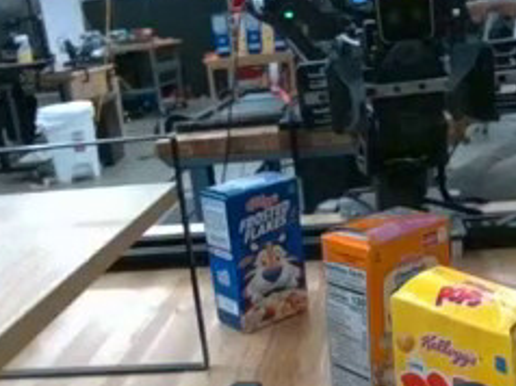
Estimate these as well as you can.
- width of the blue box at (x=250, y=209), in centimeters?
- I'd say 7.6 cm.
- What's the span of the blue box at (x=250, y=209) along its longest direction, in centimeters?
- 12.5 cm end to end.
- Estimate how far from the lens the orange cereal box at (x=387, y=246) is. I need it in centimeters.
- It's roughly 41.1 cm from the lens.
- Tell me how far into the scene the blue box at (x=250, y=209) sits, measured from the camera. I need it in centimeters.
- Looks like 57.5 cm.
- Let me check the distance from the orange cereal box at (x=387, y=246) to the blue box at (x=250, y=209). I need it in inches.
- roughly 7.6 in
